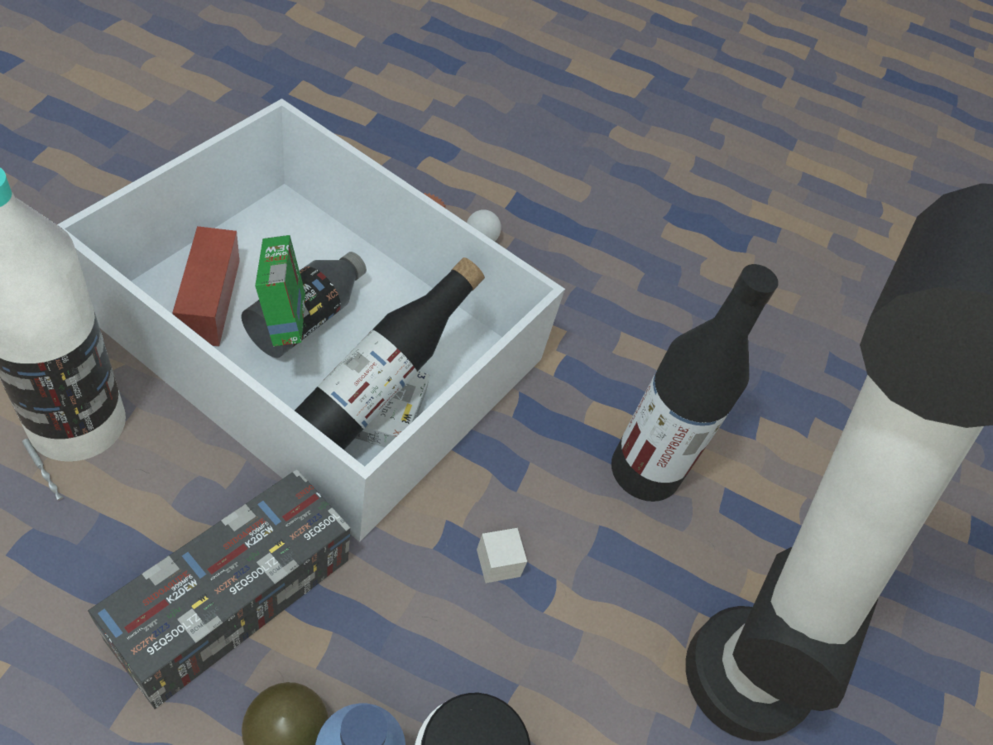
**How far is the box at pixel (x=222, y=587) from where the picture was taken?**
roughly 0.716 meters

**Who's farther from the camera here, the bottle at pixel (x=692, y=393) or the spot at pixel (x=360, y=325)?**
the spot at pixel (x=360, y=325)

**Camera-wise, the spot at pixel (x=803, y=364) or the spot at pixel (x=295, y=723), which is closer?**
the spot at pixel (x=295, y=723)

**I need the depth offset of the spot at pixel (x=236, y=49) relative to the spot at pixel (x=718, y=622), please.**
roughly 0.429 meters

